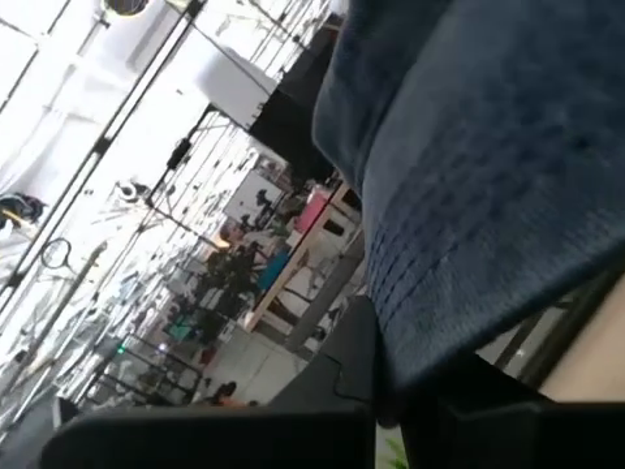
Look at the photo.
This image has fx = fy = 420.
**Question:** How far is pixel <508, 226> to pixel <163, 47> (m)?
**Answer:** 3.92 meters

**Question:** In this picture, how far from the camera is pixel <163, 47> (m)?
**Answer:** 3.47 meters

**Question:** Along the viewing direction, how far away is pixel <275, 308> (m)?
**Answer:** 2.87 meters

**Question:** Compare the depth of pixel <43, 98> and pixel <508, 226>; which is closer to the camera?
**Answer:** pixel <508, 226>

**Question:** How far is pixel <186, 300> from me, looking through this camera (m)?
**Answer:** 4.29 meters

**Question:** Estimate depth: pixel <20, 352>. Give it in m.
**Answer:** 4.33 meters

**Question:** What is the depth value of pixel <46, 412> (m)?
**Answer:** 4.54 meters

